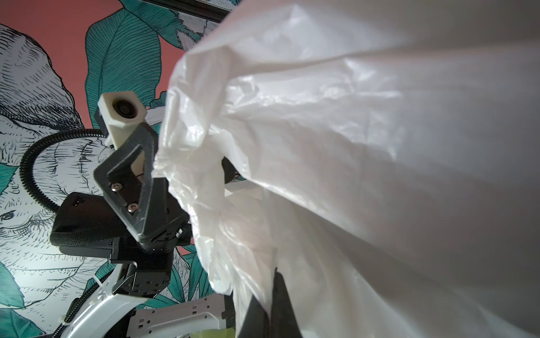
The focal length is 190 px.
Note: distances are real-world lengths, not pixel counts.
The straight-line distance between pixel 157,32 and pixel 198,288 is 0.863 metres.
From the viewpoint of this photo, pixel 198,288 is 0.756 metres away.
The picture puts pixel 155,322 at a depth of 0.395 metres.
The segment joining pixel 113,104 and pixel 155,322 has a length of 0.420 metres.
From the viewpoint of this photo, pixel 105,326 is 0.302 metres away.
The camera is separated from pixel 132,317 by 0.393 metres.
